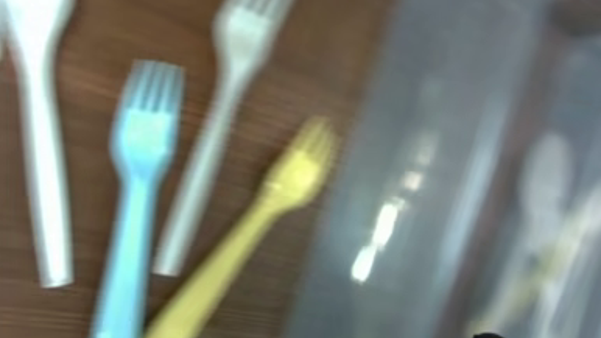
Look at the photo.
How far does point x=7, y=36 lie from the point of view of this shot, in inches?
About 7.7 inches.
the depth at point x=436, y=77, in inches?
About 12.6 inches.
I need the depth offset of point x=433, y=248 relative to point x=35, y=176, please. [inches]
About 5.1 inches.
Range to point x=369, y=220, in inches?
About 12.2 inches.
